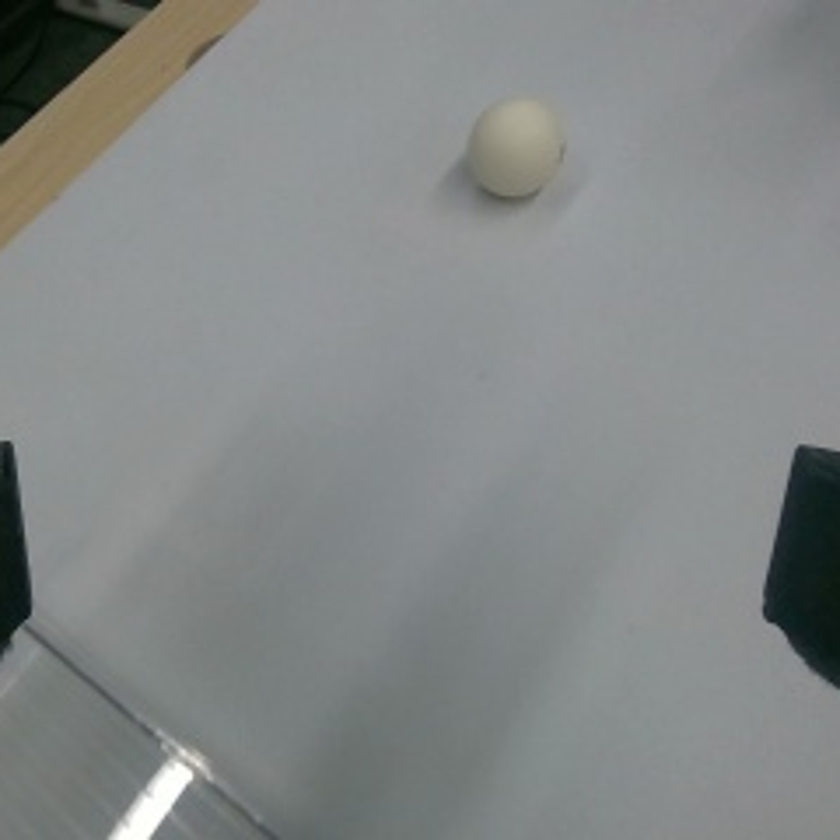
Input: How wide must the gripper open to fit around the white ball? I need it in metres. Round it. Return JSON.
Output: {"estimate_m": 0.04}
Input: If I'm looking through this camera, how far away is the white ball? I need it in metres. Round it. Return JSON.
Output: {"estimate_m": 0.31}
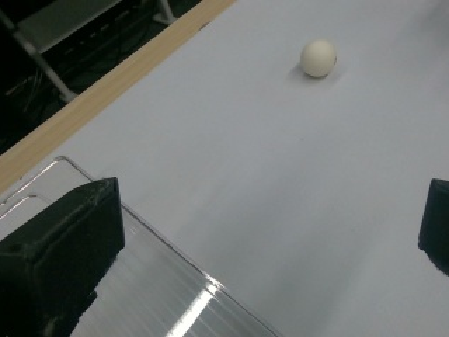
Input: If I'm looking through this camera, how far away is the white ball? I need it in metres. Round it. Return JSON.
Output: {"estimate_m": 0.33}
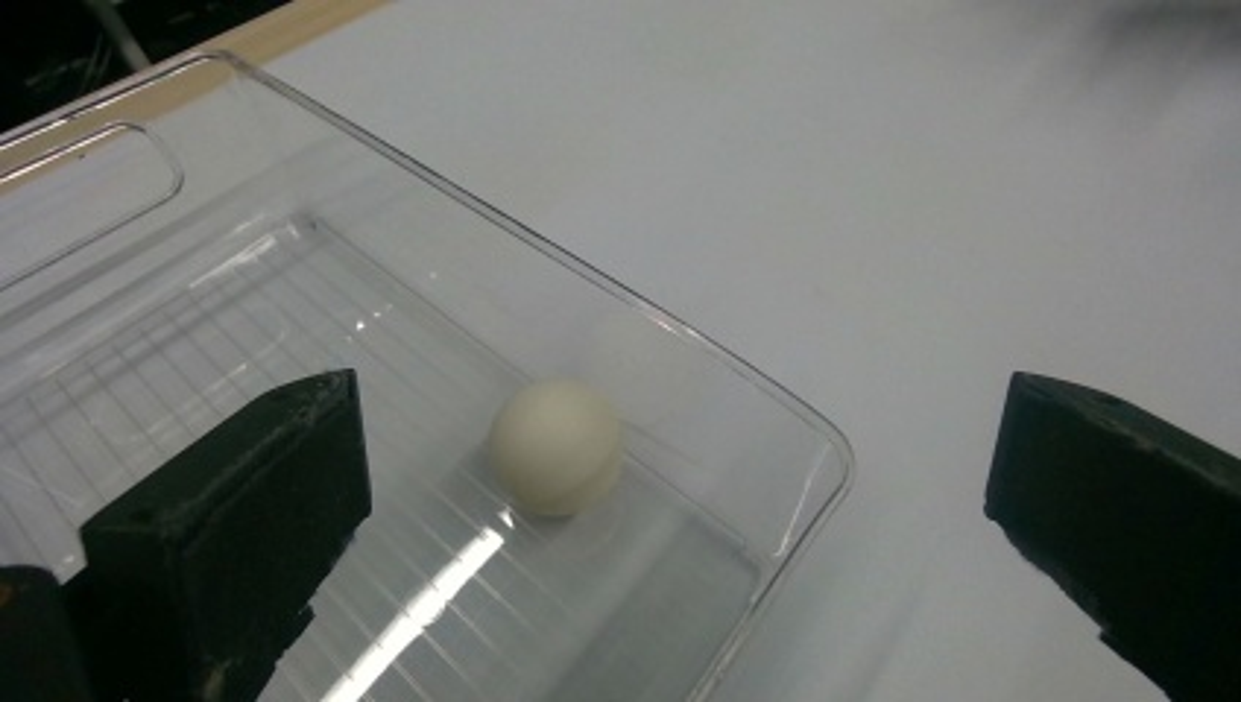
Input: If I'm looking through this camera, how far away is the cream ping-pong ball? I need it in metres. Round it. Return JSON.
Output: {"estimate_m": 0.18}
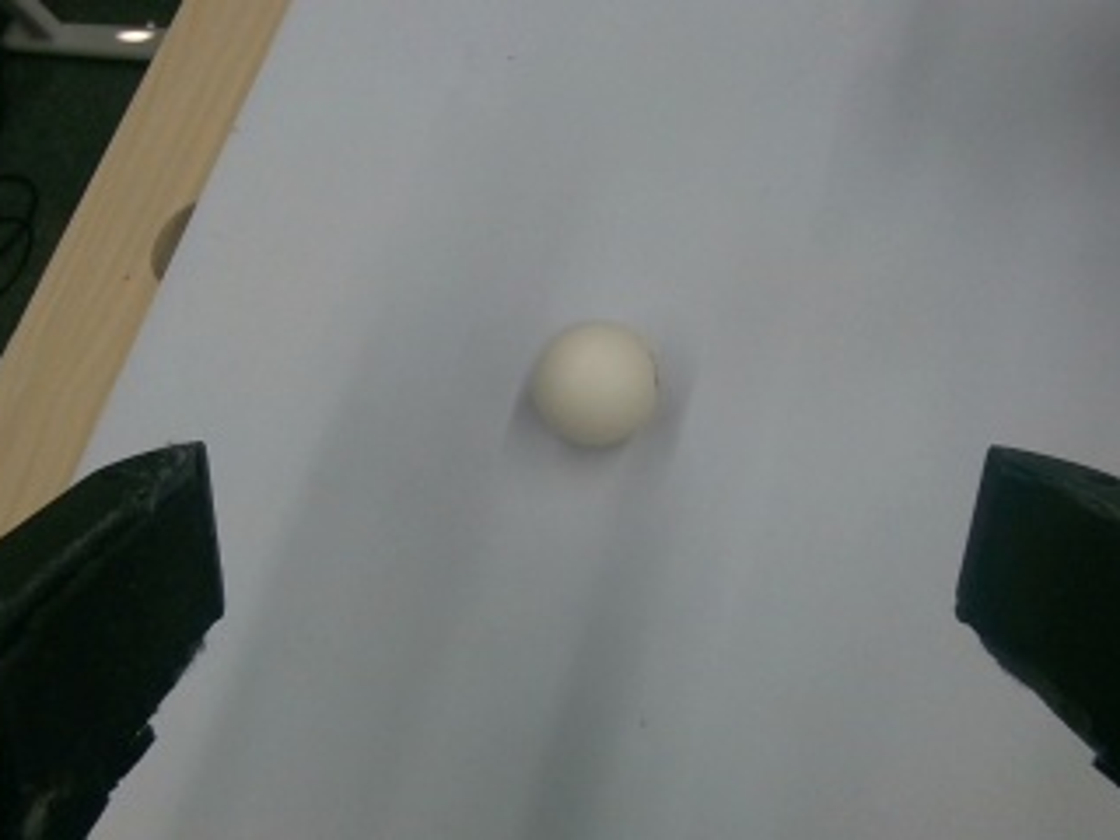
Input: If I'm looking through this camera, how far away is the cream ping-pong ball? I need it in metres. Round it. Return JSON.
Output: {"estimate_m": 0.23}
